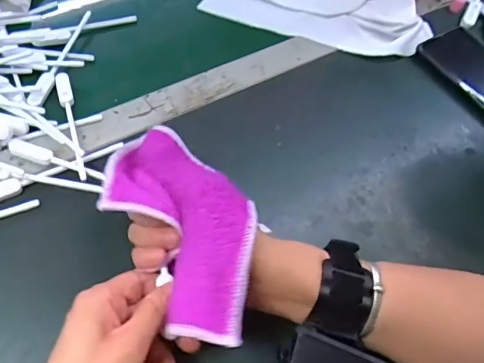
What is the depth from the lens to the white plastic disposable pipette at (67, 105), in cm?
44.8
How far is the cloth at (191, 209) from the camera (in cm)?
32.5
